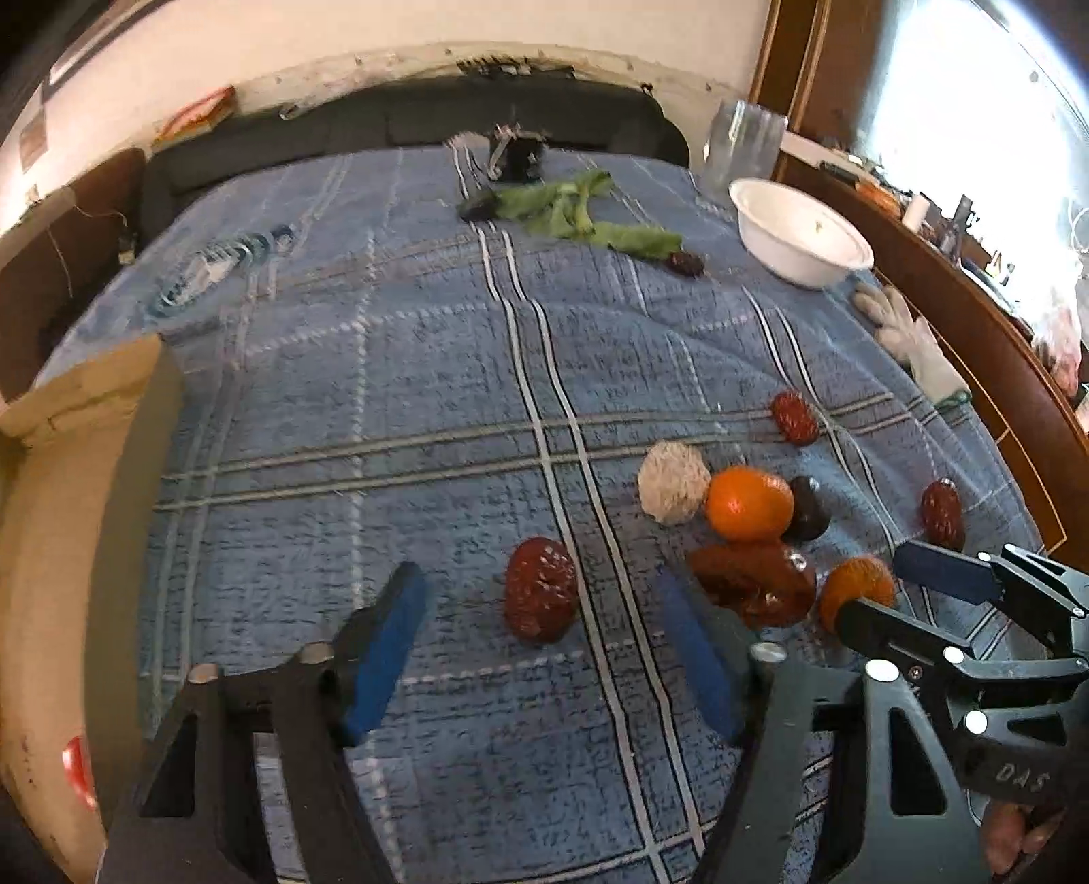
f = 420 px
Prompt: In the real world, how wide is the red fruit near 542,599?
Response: 0.021 metres

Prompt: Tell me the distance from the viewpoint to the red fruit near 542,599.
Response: 0.110 metres

